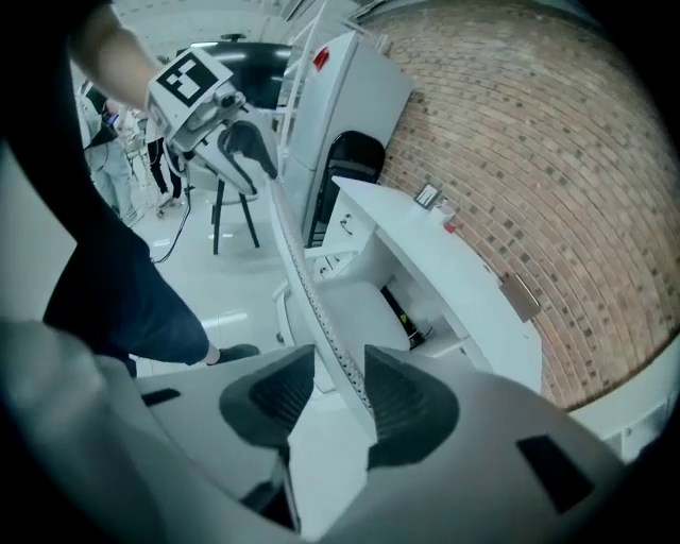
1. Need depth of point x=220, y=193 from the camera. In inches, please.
Somewhere near 29.8 in.
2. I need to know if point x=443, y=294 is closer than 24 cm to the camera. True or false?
False.
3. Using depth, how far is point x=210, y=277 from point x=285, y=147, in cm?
Straight line: 118.5 cm.
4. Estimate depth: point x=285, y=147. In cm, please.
112.4 cm from the camera.
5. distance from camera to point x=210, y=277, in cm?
About 91.9 cm.
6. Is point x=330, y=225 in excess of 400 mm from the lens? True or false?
True.
